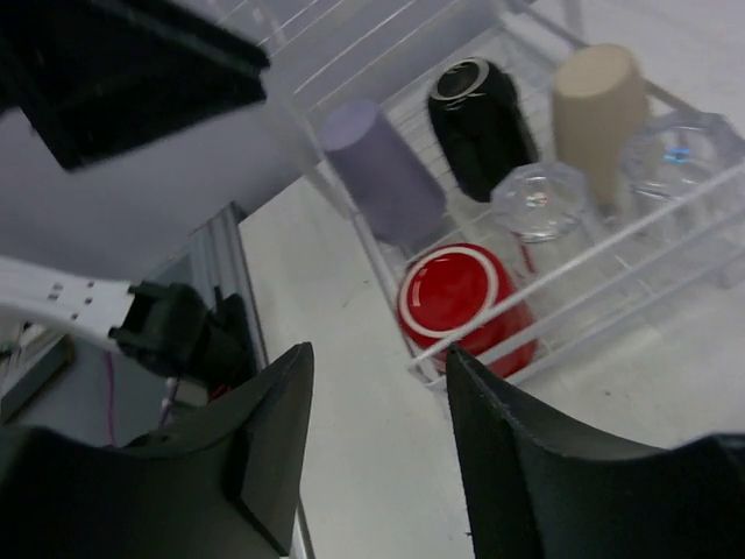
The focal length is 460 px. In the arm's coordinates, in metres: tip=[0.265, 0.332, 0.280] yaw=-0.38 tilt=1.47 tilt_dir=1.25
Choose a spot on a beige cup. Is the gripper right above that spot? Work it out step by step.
Beige cup: at (601, 105)
Spot straight below the gripper: (544, 480)
Error right in the picture ≈ 0.107 m
Error up in the picture ≈ 0.207 m
Picture right, in the arm's axes = (cos(yaw), sin(yaw)) = (cos(-0.38), sin(-0.38)) = (0.929, -0.371)
Picture up, in the arm's axes = (-sin(yaw), cos(yaw)) = (0.371, 0.929)
Move = error right × picture right + error up × picture up = 0.107 × (0.929, -0.371) + 0.207 × (0.371, 0.929) = (0.176, 0.153) m
Target = tip + move = (0.265, 0.332) + (0.176, 0.153) = (0.441, 0.485) m
Length of the move = √(0.176² + 0.153²) = 0.233 m
Lined up (within 0.02 m)? 0.233 ≥ 0.02, so no
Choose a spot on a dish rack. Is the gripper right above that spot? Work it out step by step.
Dish rack: at (653, 311)
Spot straight below the gripper: (544, 480)
Error right in the picture ≈ 0.109 m
Error up in the picture ≈ 0.118 m
Picture right, in the arm's axes = (cos(yaw), sin(yaw)) = (cos(-0.38), sin(-0.38)) = (0.929, -0.371)
Picture up, in the arm's axes = (-sin(yaw), cos(yaw)) = (0.371, 0.929)
Move = error right × picture right + error up × picture up = 0.109 × (0.929, -0.371) + 0.118 × (0.371, 0.929) = (0.145, 0.069) m
Target = tip + move = (0.265, 0.332) + (0.145, 0.069) = (0.410, 0.401) m
Length of the move = √(0.145² + 0.069²) = 0.161 m
Lined up (within 0.02 m)? 0.161 ≥ 0.02, so no
